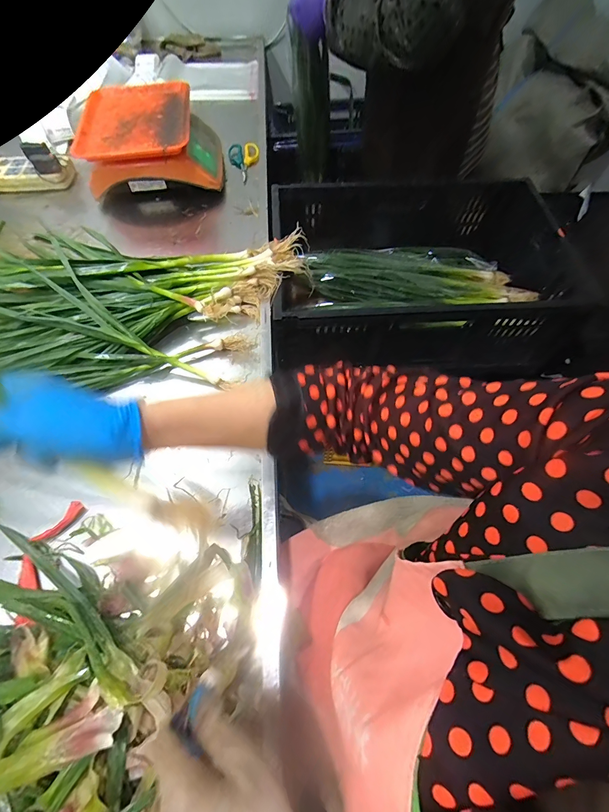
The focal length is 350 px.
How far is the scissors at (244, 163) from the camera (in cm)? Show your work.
Opposite edges: (244, 144), (244, 183)
Actual size parallel to the image plane ≈ 9.5 cm
Apparent size = 183 − 144 = 39 px
Depth = focal length × actual size / apparent size = 350 × 9.5 / 39 = 85.3 cm
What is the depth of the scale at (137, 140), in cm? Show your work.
Opposite edges: (70, 152), (222, 152)
Actual size parallel to the image plane ≈ 35.2 cm
Apparent size = 222 − 70 = 152 px
Depth = focal length × actual size / apparent size = 350 × 35.2 / 152 = 81.1 cm
